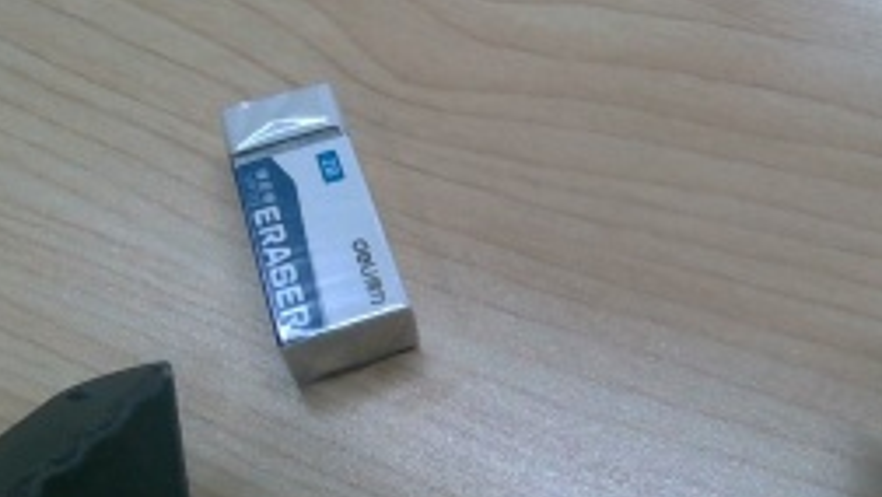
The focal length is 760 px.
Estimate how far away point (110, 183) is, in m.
0.122
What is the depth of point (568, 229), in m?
0.117
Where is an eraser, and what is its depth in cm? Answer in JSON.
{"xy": [323, 253], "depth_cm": 10.2}
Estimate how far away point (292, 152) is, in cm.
11.0
